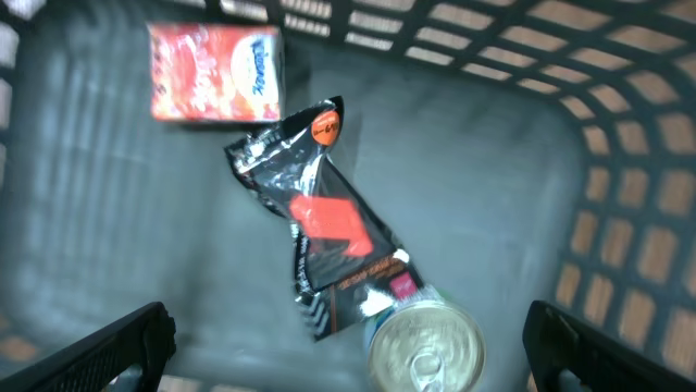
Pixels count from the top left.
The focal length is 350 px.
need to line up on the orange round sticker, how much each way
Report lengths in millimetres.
Left: 13 mm, then up: 19 mm.
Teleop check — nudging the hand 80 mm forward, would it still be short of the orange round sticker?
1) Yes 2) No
1
